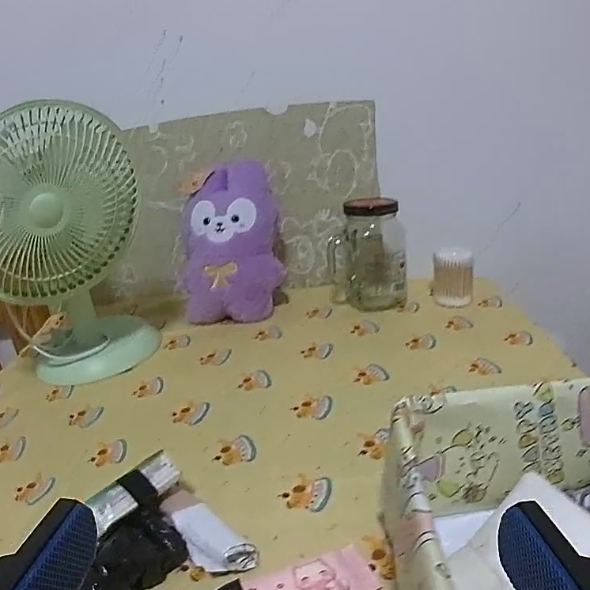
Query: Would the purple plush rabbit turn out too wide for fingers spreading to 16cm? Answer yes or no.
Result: no
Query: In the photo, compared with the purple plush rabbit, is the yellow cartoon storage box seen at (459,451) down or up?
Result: down
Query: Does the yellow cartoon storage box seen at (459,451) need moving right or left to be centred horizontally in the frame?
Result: left
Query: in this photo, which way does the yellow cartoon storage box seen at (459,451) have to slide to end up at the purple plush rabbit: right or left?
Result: left
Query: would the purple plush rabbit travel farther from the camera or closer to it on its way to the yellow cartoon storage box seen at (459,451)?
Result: closer
